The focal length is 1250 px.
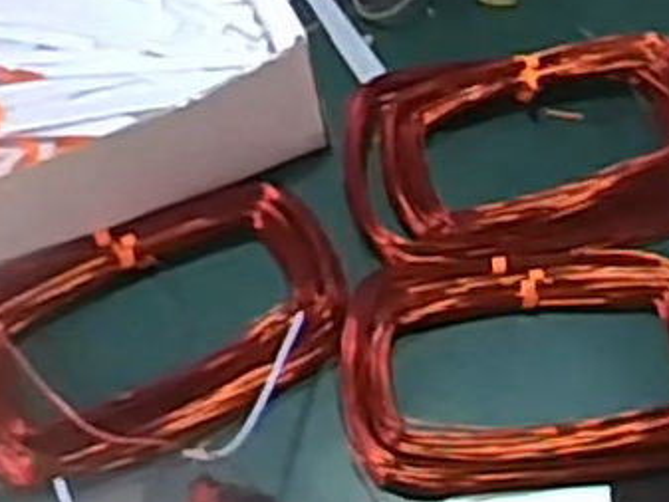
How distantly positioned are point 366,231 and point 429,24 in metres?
0.139

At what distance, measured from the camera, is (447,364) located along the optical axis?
60.5cm

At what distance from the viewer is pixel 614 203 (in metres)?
0.616

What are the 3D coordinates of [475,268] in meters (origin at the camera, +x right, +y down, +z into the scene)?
(0.068, 0.009, 0.602)

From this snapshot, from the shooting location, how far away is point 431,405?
0.603m

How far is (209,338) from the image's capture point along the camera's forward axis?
0.615 metres

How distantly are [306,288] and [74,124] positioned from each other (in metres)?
0.150

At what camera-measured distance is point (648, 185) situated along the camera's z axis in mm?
617

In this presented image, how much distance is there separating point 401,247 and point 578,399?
0.378ft

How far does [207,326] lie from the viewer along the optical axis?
61.7 cm

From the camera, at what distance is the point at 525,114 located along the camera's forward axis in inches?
26.02

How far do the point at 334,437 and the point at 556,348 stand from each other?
0.119 metres

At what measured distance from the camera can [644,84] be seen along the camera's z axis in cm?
64.1

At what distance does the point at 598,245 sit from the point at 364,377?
0.449ft

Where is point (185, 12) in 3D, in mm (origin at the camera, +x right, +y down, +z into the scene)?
(-76, -124, 677)

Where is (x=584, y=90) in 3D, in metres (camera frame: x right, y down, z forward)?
(0.131, -0.085, 0.653)

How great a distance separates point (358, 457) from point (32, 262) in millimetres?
183

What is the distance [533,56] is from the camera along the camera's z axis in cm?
65.6
